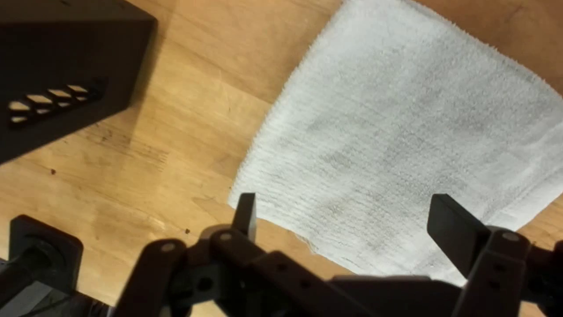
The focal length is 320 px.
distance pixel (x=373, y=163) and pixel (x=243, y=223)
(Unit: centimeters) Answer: About 15.5 cm
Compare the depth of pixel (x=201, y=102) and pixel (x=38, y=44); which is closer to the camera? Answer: Pixel (x=38, y=44)
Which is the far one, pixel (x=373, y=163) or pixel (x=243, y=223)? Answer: Pixel (x=373, y=163)
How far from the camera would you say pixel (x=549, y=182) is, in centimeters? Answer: About 22.8 cm
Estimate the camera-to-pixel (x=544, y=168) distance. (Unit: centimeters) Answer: About 22.5 cm
